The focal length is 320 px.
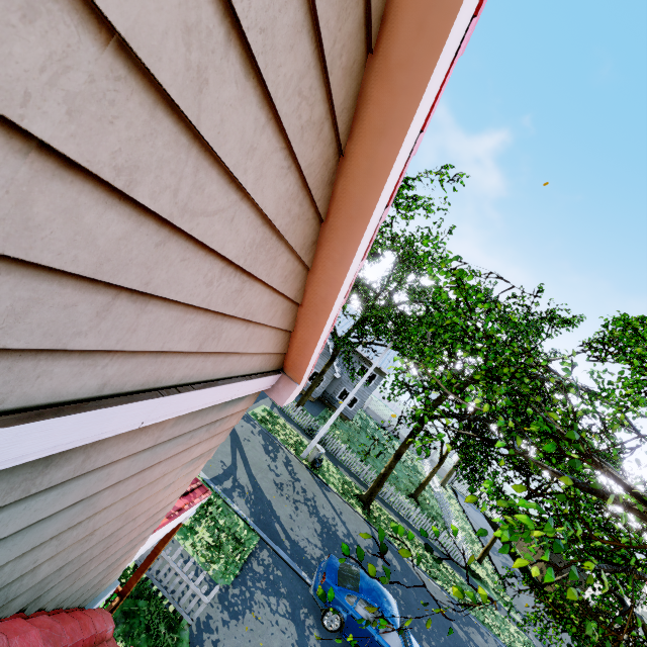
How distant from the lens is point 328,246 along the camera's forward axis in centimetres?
208

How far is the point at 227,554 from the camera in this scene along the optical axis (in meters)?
9.45

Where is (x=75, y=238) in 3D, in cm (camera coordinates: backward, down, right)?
(-80, -21, -61)

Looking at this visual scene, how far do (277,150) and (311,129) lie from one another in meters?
0.20

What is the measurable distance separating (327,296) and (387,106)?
127cm

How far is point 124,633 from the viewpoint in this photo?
6.25 metres

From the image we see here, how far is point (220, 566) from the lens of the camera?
8.94 m

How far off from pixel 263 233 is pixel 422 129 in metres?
0.92

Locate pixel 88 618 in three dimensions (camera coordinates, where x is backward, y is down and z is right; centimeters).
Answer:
(-263, 240, -191)

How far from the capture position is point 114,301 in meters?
1.04

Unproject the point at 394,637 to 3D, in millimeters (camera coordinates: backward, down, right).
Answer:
(-10688, 10370, 2355)

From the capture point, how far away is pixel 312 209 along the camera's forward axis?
69.7 inches

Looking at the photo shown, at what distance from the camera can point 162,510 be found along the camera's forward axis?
336cm

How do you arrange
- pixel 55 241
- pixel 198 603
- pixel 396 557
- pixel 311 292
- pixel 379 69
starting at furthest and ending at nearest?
pixel 396 557
pixel 198 603
pixel 311 292
pixel 379 69
pixel 55 241

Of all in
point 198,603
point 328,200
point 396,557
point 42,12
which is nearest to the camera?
point 42,12

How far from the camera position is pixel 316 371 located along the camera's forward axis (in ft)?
97.1

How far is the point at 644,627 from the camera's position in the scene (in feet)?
23.5

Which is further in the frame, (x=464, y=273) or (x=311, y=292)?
(x=464, y=273)

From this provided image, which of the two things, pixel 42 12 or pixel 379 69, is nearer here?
pixel 42 12

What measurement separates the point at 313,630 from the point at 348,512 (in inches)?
308

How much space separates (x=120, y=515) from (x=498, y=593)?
2734 centimetres

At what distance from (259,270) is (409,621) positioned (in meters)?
3.34

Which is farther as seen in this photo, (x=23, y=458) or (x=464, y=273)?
(x=464, y=273)
